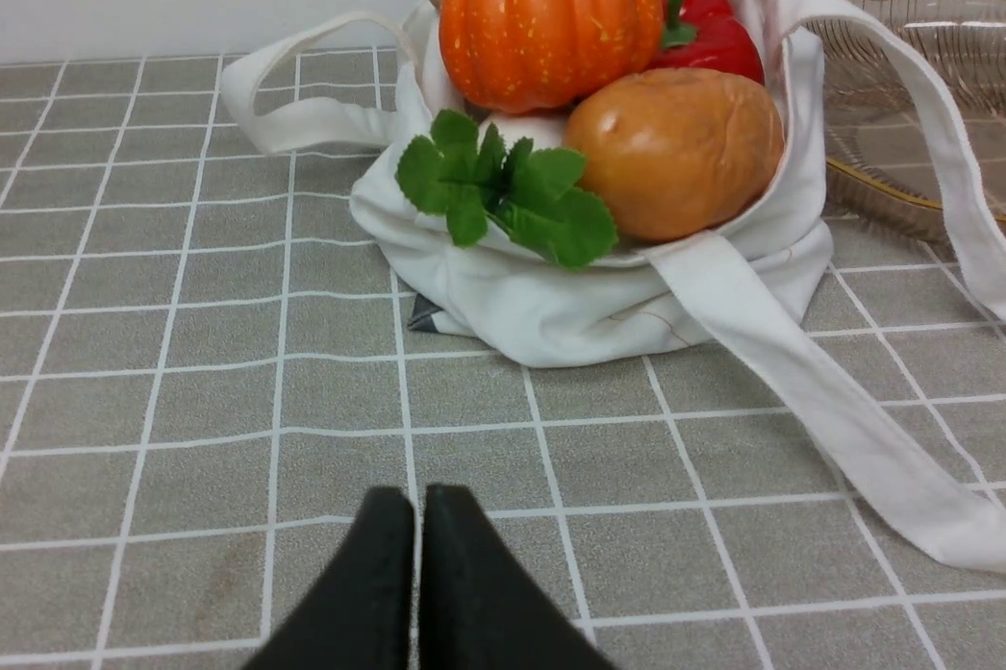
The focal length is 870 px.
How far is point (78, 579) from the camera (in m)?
0.27
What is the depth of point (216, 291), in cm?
37.4
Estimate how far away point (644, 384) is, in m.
0.33
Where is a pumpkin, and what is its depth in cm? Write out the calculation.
Position in the image: (550, 36)
Endpoints: (440, 46), (661, 46)
Apparent span = 661 - 440 = 221 px
Real span ≈ 8.1 cm
Depth = focal length * real span / apparent span = 870 * 8.1 / 221 = 31.9 cm
